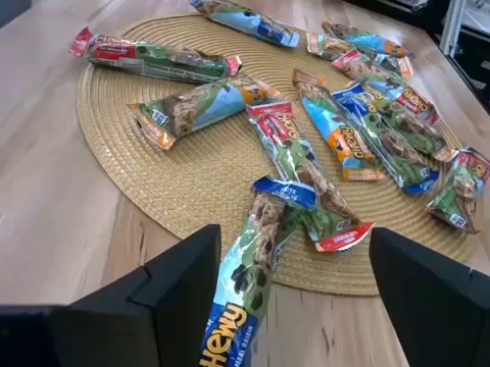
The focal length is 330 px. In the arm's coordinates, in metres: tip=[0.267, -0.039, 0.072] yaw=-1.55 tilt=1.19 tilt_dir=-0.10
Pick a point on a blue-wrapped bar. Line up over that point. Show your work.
Blue-wrapped bar: at (256, 260)
Where the gripper would land: (257, 320)
Gap right in the image: about -0.003 m
Gap up in the image: about 0.028 m
Image right, in the arm's axes = (cos(yaw), sin(yaw)) = (cos(-1.55), sin(-1.55)) = (0.021, -1.000)
Image up, in the arm's axes = (-sin(yaw), cos(yaw)) = (1.000, 0.021)
Move = gap right * image right + gap up * image up = -0.003 * (0.021, -1.000) + 0.028 * (1.000, 0.021) = (0.028, 0.004) m
Goal = tip + move = (0.267, -0.039) + (0.028, 0.004) = (0.295, -0.035) m
Length of the move = sqrt(0.028^2 + 0.004^2) = 0.028 m
Lined up already (within 0.02 m)? 0.028 >= 0.02, so no
